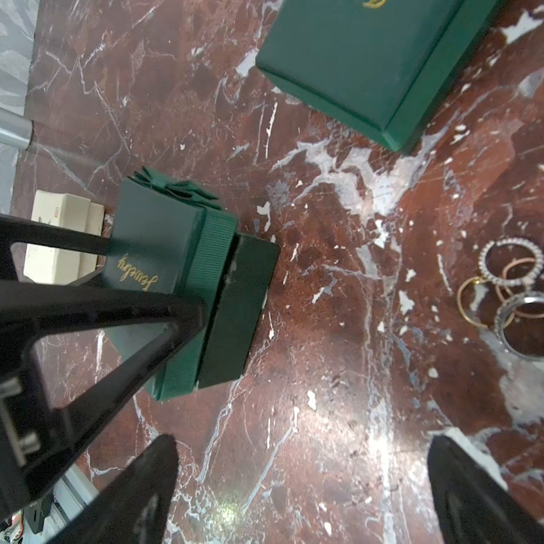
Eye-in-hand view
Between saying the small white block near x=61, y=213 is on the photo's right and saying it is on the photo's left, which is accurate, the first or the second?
the second

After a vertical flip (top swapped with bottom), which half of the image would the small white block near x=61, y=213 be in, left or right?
left

